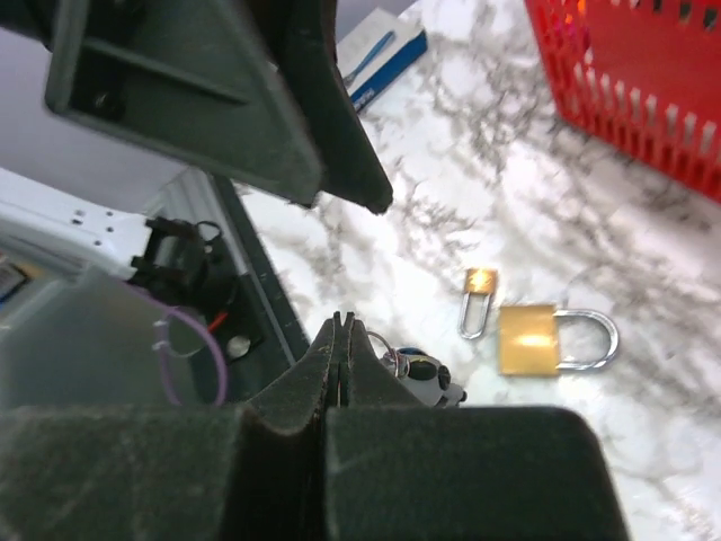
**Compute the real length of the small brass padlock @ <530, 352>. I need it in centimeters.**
10.0 cm

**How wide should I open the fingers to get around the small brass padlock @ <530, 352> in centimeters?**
5.8 cm

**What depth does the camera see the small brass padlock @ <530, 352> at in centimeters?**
39.4 cm

